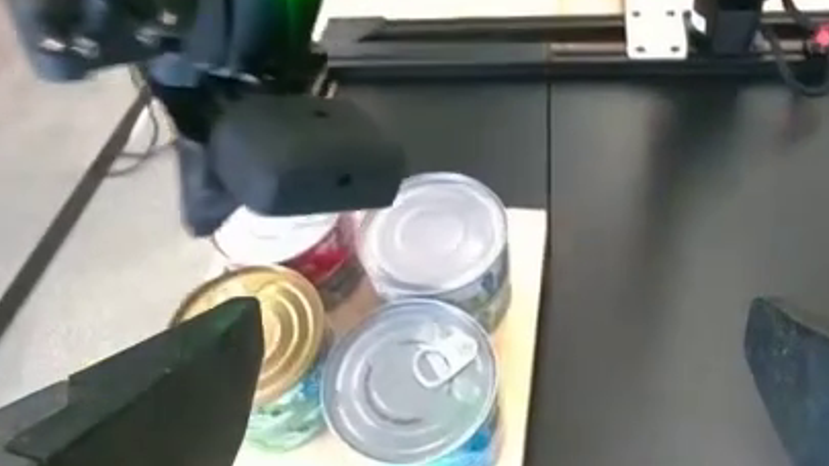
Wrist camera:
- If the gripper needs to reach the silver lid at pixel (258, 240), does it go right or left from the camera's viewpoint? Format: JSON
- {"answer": "left"}
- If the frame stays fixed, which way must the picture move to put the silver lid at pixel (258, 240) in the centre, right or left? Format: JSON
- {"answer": "right"}
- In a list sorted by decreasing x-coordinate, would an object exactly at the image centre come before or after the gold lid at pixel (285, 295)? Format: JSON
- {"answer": "before"}
